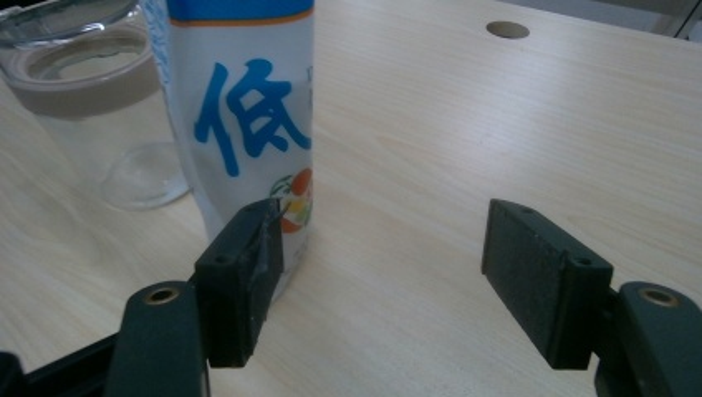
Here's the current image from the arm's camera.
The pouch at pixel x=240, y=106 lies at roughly 12.4 centimetres from the camera.
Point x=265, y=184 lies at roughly 14.5 centimetres from the camera.
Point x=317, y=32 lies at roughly 41.0 centimetres from the camera.
